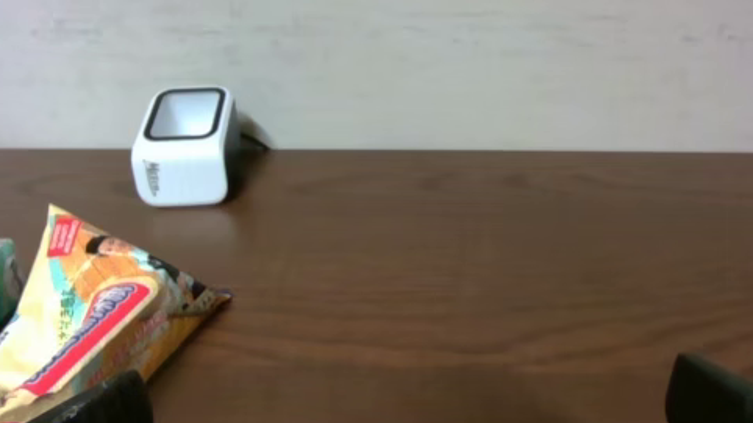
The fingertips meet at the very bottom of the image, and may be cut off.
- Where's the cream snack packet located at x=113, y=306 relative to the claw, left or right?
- Confirmed: left.
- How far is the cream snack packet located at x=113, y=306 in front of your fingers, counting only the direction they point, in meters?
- 0.167 m ahead.
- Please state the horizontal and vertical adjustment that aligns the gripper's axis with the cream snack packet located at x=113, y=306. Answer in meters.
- It's 0.162 m to the left and 0.088 m down.
